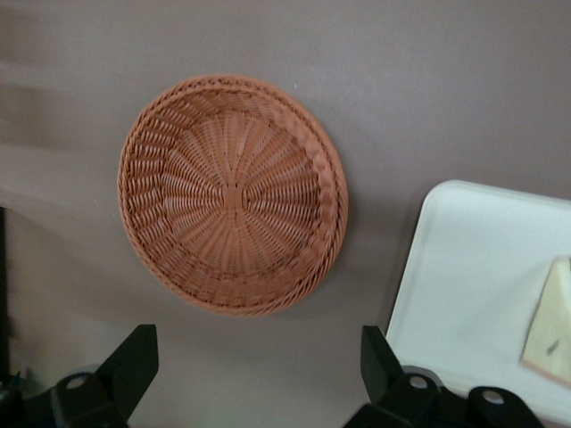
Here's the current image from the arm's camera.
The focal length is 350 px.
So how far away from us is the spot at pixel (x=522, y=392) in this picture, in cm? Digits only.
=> 44.0
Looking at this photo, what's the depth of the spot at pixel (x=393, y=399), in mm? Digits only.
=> 95
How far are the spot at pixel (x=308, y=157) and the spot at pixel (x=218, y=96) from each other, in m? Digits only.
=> 0.126
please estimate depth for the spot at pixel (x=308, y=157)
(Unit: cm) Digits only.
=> 41.6
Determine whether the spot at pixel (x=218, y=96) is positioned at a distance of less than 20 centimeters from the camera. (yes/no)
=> No.
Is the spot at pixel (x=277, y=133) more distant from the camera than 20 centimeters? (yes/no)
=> Yes.
